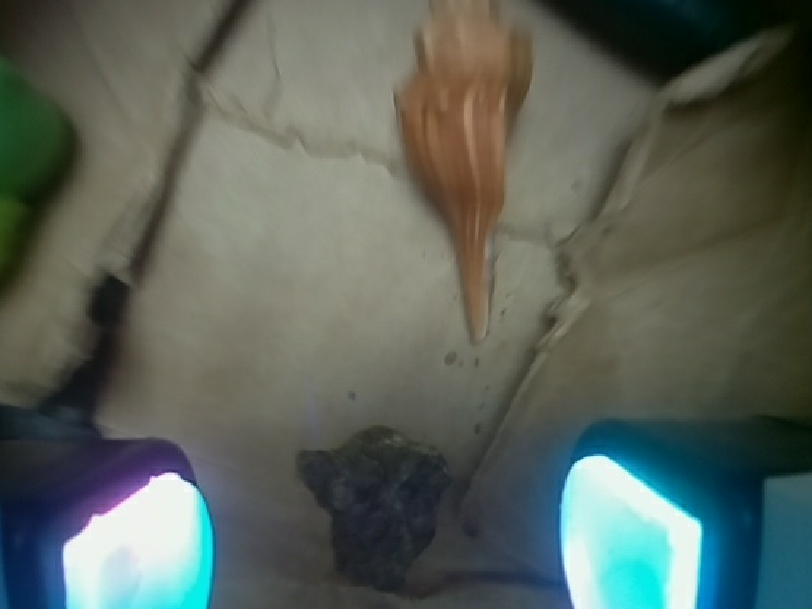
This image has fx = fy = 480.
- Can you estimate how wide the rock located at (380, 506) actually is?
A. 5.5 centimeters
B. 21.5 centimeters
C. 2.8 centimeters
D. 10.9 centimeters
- C
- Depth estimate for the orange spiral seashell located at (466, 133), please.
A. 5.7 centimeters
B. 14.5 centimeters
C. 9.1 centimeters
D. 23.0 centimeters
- C
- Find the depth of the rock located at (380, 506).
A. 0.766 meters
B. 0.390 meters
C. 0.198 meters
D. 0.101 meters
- D
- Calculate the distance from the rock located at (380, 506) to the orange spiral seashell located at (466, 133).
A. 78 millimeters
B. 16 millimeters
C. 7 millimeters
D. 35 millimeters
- A
